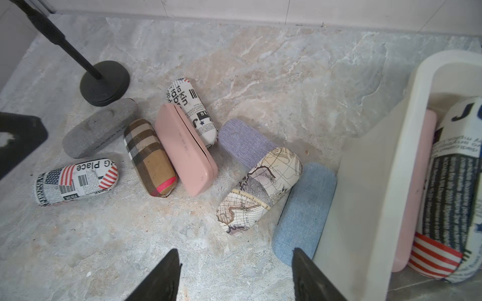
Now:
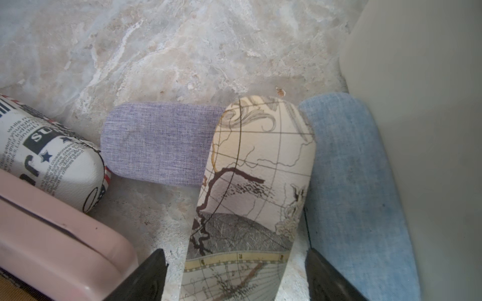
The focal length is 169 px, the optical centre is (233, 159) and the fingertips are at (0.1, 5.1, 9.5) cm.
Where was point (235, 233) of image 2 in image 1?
[256, 189]
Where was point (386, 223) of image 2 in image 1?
[312, 225]
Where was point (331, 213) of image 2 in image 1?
[294, 208]
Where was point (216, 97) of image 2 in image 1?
[275, 136]
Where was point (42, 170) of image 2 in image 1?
[198, 127]
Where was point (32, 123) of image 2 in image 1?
[202, 107]
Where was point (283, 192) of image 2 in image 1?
[279, 185]
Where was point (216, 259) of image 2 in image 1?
[244, 194]
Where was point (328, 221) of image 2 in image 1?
[291, 211]
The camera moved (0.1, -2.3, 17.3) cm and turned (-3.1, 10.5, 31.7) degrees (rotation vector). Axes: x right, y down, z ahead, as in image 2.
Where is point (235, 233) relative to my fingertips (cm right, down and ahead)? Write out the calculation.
Same point in image 1: (256, 189)
Lens distortion: small
Without the rotation = (256, 189) rotated by (3.1, -10.5, -31.7) degrees = (236, 172)
Parallax in y = 172 - 233 = -61 px
Pixels from centre = 172 - 159 = 13 px
Depth = (focal length × move down - pixels from centre × move ahead) / parallax = (169 × (-2.3) - 13 × 17.3) / (-61) = (-388.7 - 224.9) / (-61) = -613.6 / (-61) = 10.1 cm
Right of the camera ≈ 0.1 cm
Down from the camera ≈ 4.1 cm
Offset = (right, down, depth) - fingertips = (0.1, 4.1, 10.1) - (0.1, 5.1, 9.5) = (0.0, -1.0, 0.6) cm
Between the fingers? maybe
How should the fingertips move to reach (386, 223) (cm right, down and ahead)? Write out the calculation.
Same point in image 1: (312, 225)
Lens distortion: small, but non-square pixels can throw off triangulation
Estimated depth ≈ 11.3 cm
Right of the camera ≈ 10.3 cm
Down from the camera ≈ 4.0 cm
Offset = (right, down, depth) - fingertips = (10.3, 4.0, 11.3) - (0.1, 5.1, 9.5) = (10.2, -1.1, 1.8) cm
Between the fingers? no
